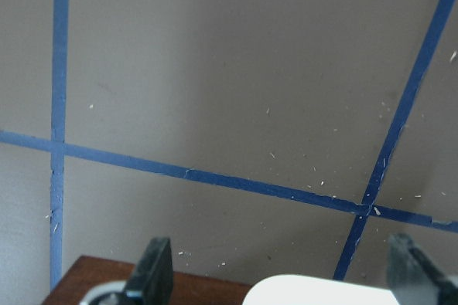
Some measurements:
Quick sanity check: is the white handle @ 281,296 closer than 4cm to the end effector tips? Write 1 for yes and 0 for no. 1
